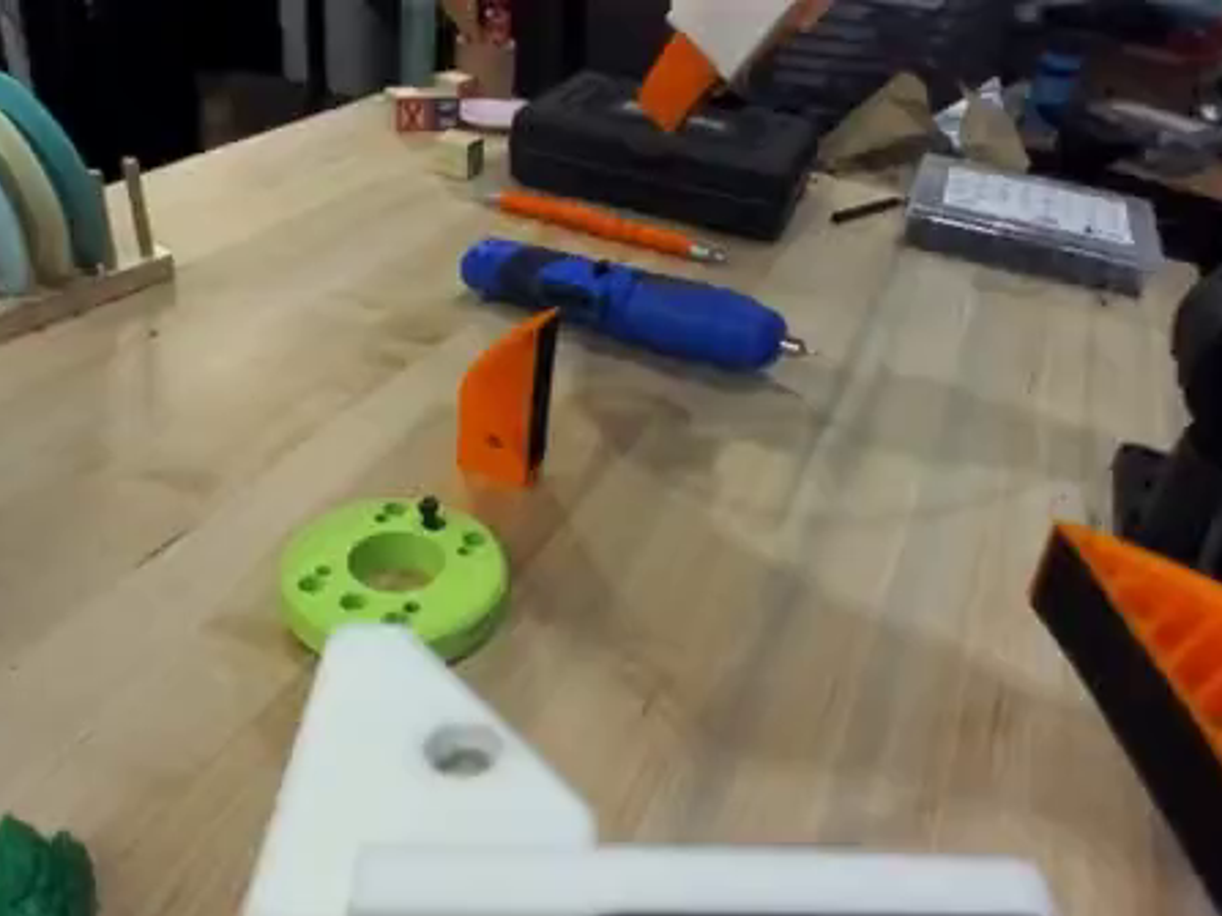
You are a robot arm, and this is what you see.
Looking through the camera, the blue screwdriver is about 58 cm away.
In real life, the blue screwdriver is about 22 cm long.
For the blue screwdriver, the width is 4 cm.
